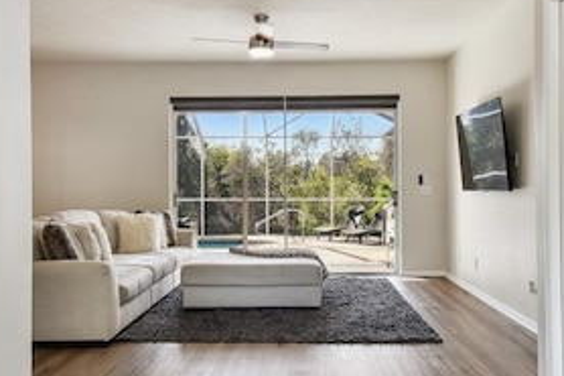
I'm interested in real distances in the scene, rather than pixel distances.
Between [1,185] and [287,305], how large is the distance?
11.2 feet

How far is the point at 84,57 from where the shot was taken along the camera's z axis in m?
7.13

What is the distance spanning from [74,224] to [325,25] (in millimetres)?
3023

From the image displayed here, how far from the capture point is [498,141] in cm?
512

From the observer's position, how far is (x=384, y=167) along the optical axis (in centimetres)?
770

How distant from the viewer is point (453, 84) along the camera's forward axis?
702cm

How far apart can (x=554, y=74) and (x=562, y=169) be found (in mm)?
453

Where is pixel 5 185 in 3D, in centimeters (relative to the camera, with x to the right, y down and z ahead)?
(-110, -1, 230)

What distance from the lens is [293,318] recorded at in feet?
16.3

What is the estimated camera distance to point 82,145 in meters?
7.50

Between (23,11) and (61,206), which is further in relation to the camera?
(61,206)

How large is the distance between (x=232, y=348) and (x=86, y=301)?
3.68ft

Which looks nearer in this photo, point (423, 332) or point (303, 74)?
point (423, 332)

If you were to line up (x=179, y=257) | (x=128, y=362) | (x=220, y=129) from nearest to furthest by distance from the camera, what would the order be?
(x=128, y=362) → (x=179, y=257) → (x=220, y=129)

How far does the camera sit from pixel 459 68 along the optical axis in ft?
22.1

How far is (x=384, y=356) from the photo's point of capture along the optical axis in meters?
3.88

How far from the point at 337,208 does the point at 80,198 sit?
134 inches

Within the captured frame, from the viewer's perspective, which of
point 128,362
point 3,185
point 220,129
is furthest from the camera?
point 220,129

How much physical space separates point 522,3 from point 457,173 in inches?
99.4

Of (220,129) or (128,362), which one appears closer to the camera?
(128,362)

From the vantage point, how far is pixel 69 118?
7477 mm

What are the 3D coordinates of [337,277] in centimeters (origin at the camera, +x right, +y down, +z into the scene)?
(71, 114, 727)

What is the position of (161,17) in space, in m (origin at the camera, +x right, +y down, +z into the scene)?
(-1.14, -1.61, 5.45)
